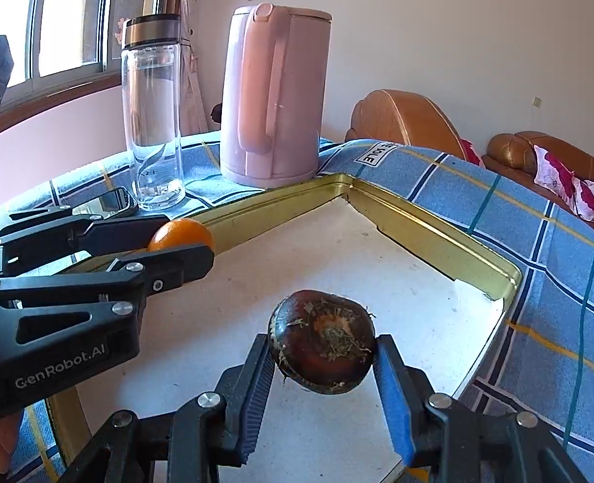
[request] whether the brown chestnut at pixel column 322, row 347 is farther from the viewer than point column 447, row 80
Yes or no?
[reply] no
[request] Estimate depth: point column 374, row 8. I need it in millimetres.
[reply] 1709 millimetres
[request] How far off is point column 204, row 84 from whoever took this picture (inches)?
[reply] 83.1 inches
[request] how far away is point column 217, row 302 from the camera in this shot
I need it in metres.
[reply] 0.200 metres
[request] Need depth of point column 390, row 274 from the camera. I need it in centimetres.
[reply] 23.6 centimetres
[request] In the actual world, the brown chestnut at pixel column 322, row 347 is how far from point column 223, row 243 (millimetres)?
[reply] 160 millimetres
